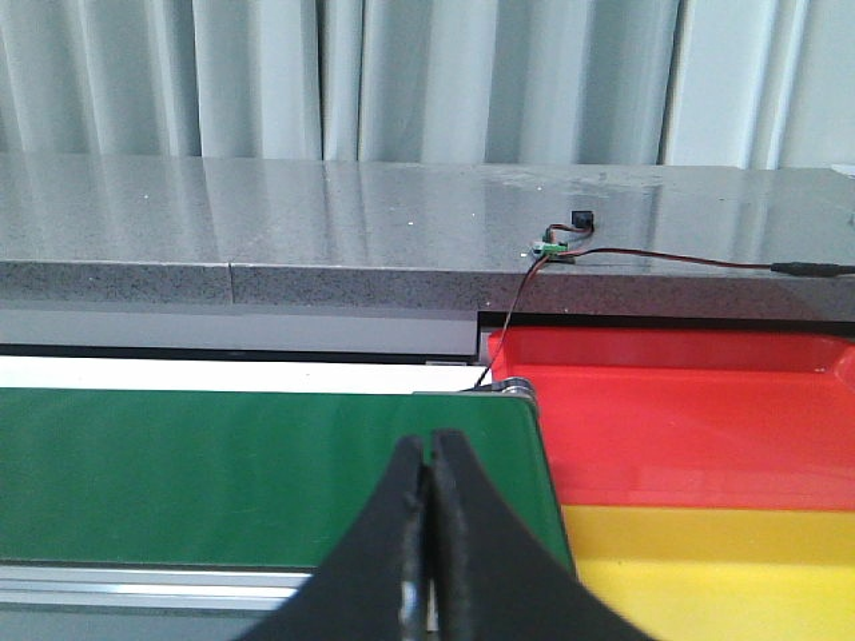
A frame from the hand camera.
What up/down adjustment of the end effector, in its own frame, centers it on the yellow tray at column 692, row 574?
down: 0.197 meters
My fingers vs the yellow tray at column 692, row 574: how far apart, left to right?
right: 0.144 meters
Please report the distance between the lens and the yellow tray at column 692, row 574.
0.366 meters
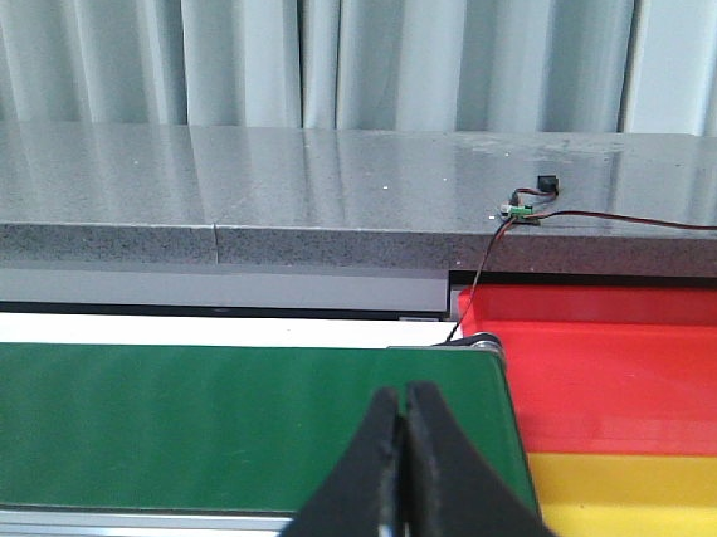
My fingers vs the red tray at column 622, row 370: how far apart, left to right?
right: 0.182 meters
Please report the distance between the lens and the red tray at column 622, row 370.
0.522 meters
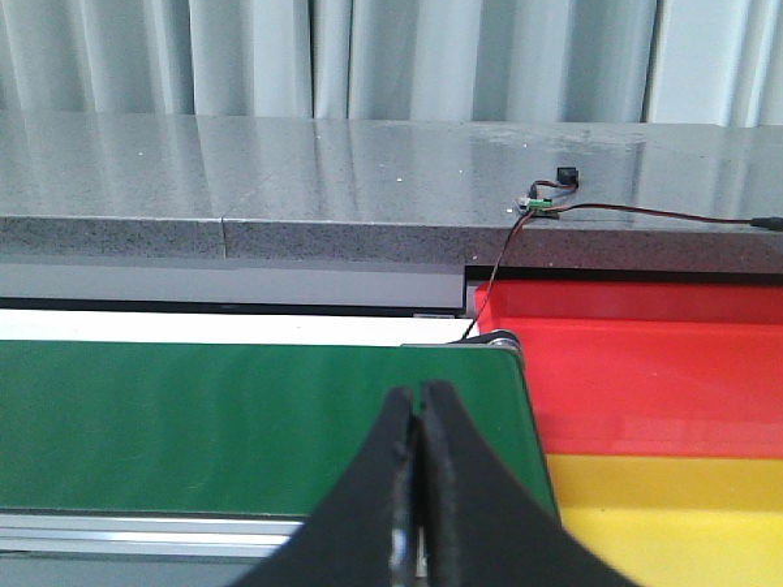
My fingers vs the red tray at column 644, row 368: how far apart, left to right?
right: 0.182 meters
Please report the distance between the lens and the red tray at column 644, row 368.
0.522 meters
